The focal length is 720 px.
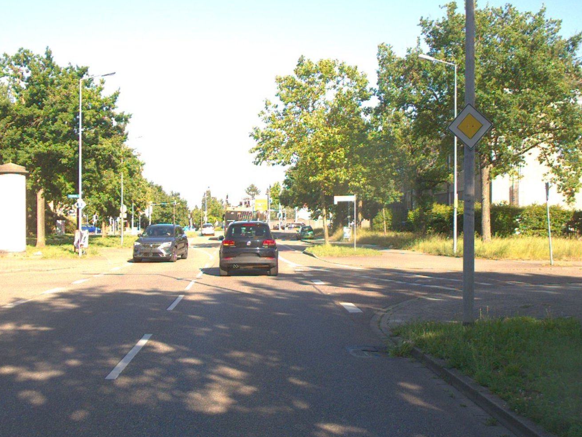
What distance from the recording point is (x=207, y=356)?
8.75m

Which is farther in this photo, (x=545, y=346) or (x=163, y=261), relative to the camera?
(x=163, y=261)

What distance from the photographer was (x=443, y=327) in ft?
34.2

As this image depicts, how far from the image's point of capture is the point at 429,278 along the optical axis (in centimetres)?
2096

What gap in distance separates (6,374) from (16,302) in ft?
28.0

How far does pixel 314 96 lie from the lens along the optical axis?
1598 inches

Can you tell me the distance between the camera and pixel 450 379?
7535 millimetres

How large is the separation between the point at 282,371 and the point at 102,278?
15.8 metres

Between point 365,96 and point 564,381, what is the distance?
3472 centimetres

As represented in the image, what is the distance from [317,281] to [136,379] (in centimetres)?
1307

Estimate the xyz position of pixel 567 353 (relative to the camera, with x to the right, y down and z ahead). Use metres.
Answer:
(3.01, 1.40, 7.96)

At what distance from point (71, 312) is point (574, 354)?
30.1ft

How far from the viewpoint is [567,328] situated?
9002mm

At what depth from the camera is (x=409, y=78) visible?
35.8 m

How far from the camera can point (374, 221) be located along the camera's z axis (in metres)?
73.0

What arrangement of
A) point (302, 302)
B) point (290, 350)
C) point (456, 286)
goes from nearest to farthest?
point (290, 350)
point (302, 302)
point (456, 286)

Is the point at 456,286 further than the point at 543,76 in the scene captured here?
No

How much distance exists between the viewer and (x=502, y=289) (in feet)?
56.5

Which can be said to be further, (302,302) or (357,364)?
(302,302)

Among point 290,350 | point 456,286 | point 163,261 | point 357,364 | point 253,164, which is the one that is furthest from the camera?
point 253,164

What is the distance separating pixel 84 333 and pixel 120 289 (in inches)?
292

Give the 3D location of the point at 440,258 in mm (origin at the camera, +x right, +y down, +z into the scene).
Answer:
(6493, 1646, 31610)

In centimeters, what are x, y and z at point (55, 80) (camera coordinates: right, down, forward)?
(-1279, -714, 3872)
